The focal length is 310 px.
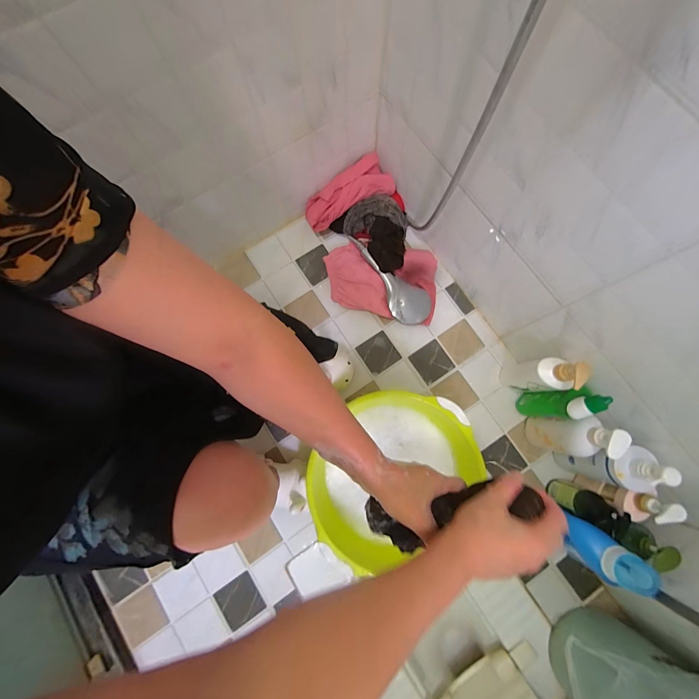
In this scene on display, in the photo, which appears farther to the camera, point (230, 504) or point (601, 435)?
point (601, 435)

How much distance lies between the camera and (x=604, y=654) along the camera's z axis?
55.9 centimetres

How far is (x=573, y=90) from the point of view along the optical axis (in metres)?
0.369

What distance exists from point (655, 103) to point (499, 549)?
0.478 meters

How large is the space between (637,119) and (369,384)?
2.087ft

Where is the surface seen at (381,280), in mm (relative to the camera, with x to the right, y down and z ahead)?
(86, -188, 827)

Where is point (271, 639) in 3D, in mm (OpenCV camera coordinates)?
(-54, 203, 214)

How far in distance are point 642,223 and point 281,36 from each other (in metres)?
0.615

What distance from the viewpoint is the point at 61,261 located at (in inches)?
6.40

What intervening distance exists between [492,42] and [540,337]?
1.735ft

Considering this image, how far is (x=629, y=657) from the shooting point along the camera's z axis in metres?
0.539

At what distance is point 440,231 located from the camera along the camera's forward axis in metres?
0.784

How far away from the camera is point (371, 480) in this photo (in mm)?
322

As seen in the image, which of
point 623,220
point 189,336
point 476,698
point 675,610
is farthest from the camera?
point 476,698

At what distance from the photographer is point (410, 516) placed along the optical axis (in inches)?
12.78

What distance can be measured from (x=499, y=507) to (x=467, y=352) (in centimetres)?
55.9

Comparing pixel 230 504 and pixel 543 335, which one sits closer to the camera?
pixel 230 504

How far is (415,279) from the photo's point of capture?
845 millimetres

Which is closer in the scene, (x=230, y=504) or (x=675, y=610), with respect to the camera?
(x=230, y=504)

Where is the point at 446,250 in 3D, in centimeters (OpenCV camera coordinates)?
(26.0, -26.3, 81.5)

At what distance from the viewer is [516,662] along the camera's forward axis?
70.9 centimetres

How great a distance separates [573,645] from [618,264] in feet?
2.440

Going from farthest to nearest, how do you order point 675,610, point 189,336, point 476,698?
point 476,698 → point 675,610 → point 189,336
